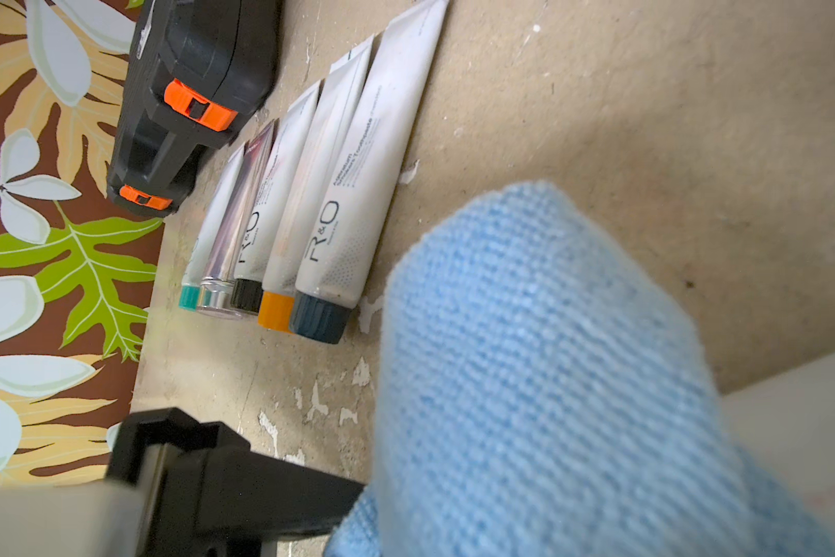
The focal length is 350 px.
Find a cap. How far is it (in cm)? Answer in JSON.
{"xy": [319, 319], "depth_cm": 16.7}
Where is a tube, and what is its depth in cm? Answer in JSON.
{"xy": [340, 248], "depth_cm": 16.4}
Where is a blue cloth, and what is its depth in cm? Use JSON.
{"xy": [508, 334], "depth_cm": 5.2}
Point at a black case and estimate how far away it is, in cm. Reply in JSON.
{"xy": [213, 42], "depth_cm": 27.0}
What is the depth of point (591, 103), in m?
0.12
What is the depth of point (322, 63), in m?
0.26
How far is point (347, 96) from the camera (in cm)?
20.5
